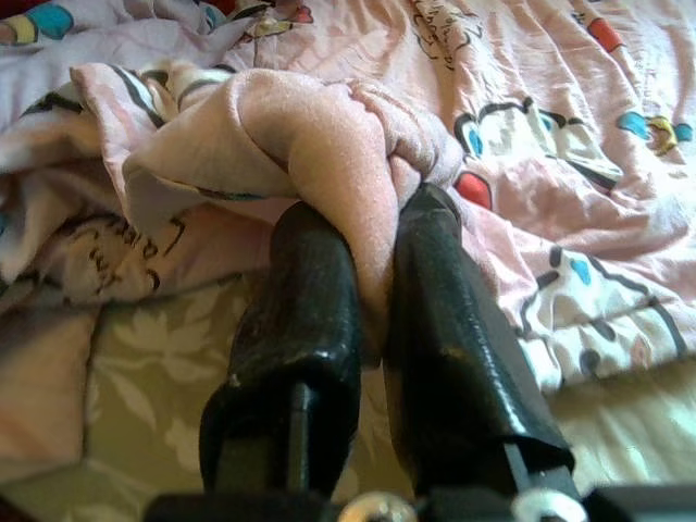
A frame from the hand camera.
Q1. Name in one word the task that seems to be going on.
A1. Folding

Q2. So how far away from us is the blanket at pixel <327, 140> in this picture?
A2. around 7.1 cm

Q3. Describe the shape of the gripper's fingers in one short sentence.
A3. They are long and broad, narrowing toward the tips.

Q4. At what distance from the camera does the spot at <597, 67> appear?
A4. around 56.1 cm

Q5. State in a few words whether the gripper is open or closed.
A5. Mostly closed, pinching fabric

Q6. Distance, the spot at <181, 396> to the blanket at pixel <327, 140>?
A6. around 27.8 cm

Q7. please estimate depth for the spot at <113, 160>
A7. around 22.8 cm

